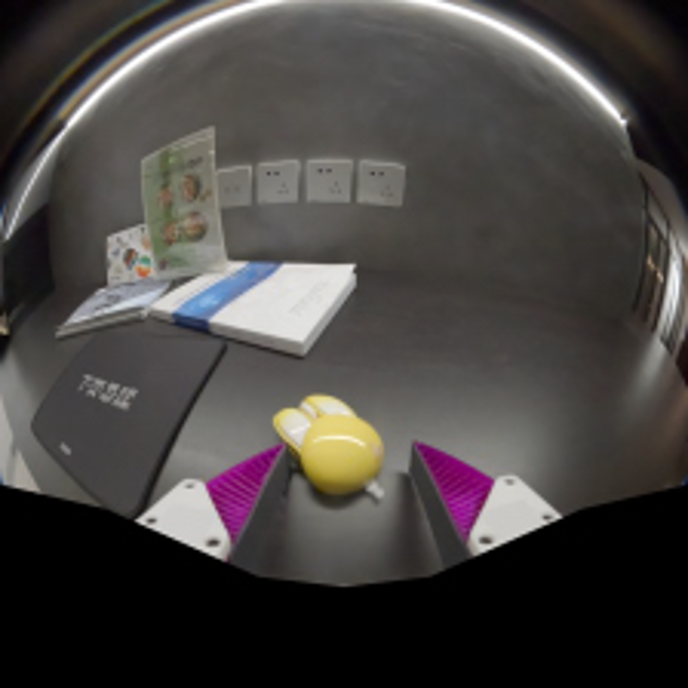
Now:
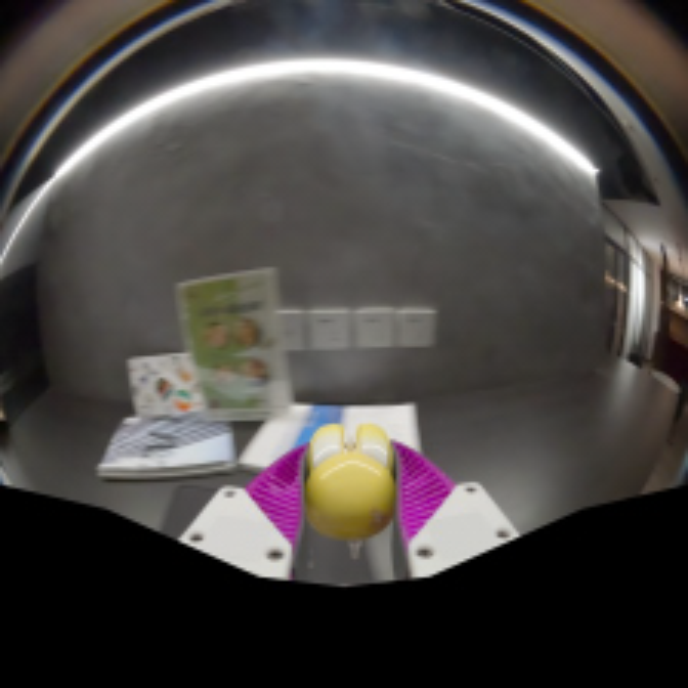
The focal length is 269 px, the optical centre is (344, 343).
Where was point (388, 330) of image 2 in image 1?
[345, 182]
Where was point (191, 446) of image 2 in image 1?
[129, 301]
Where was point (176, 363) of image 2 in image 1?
[142, 233]
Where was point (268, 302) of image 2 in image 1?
[208, 155]
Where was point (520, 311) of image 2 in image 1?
[528, 196]
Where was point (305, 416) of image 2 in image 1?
[237, 270]
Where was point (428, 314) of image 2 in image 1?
[394, 168]
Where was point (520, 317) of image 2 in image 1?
[528, 203]
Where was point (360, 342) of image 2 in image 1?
[312, 195]
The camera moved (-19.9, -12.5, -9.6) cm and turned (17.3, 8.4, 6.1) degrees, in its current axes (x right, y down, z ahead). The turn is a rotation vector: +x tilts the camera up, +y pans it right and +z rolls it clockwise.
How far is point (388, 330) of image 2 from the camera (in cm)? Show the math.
Same point in image 1: (345, 182)
Lens distortion: too large to triangulate
Depth ≈ 61.5 cm
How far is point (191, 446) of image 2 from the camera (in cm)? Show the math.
Same point in image 1: (129, 301)
Lens distortion: too large to triangulate
Depth ≈ 43.4 cm
